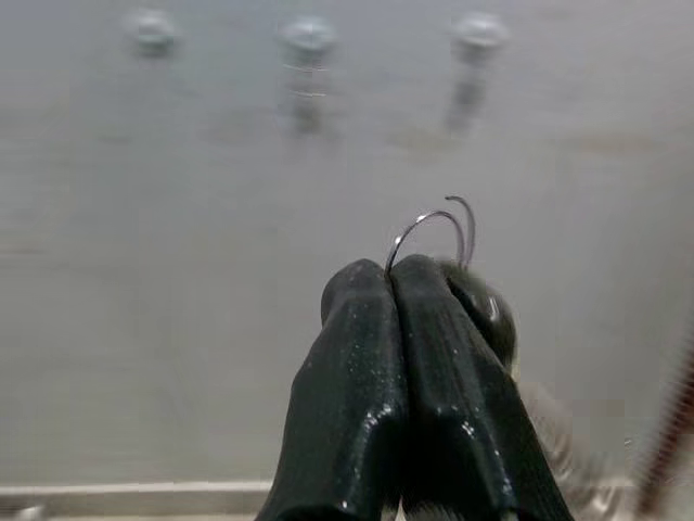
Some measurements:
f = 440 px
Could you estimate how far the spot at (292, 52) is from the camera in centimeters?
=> approximately 61.8 centimetres
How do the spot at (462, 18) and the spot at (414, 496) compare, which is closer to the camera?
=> the spot at (414, 496)
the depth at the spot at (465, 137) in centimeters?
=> approximately 66.1 centimetres
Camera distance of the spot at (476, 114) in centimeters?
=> approximately 64.9 centimetres
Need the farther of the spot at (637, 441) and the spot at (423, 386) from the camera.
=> the spot at (637, 441)
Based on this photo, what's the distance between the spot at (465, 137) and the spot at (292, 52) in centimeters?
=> approximately 28.1 centimetres
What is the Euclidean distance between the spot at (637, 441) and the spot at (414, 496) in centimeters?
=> approximately 109.6 centimetres
